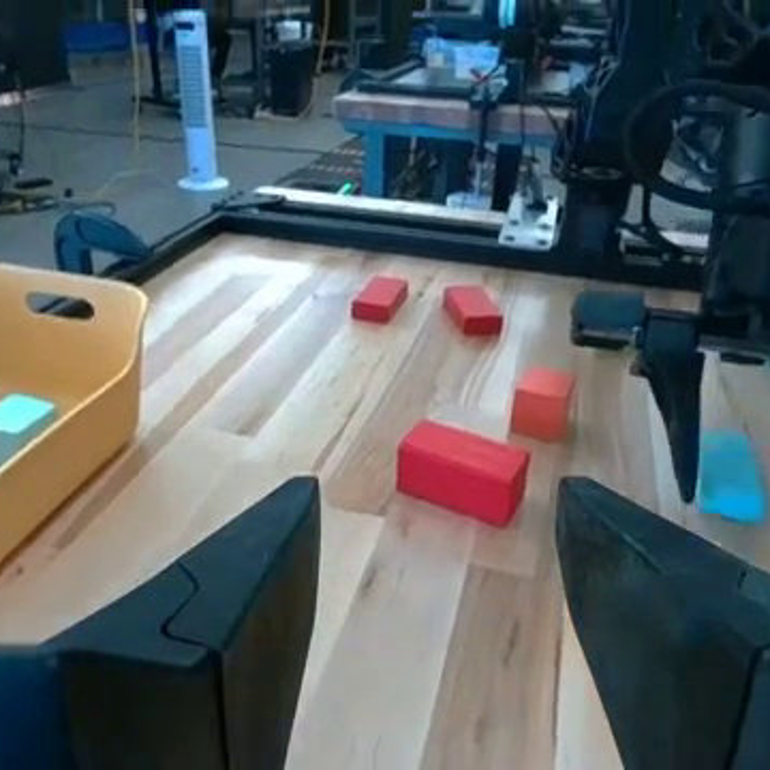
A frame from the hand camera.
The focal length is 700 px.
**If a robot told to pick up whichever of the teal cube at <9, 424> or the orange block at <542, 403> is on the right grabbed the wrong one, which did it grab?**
the teal cube

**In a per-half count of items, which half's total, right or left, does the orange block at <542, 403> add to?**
right

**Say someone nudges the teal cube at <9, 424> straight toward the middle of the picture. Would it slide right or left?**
right

